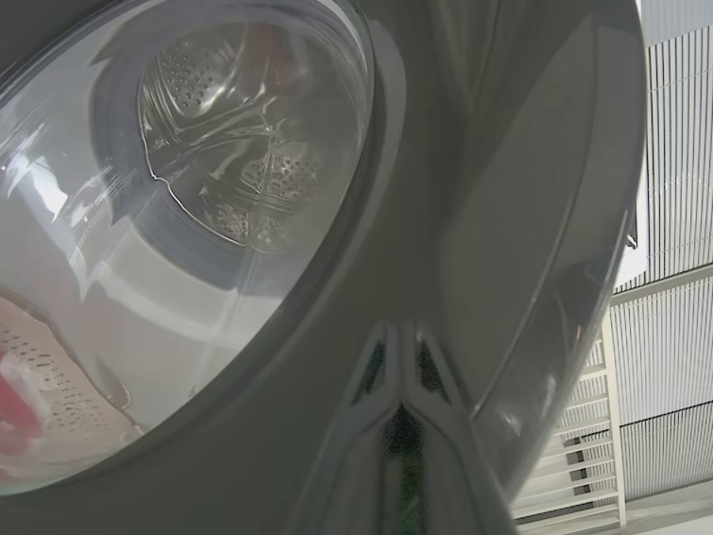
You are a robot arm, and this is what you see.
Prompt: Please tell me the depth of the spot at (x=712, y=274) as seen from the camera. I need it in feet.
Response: 5.5 feet.

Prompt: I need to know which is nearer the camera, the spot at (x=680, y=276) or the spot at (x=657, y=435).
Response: The spot at (x=680, y=276).

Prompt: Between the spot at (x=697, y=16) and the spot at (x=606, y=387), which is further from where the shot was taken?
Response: The spot at (x=606, y=387).

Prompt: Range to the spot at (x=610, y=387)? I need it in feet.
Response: 6.3 feet.

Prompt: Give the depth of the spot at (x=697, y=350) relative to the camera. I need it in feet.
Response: 6.3 feet.

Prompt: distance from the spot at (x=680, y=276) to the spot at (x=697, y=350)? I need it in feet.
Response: 1.6 feet.

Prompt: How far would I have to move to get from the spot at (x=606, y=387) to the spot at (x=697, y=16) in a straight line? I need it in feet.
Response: 4.9 feet.

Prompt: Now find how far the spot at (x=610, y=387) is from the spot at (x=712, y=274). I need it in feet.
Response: 2.1 feet.

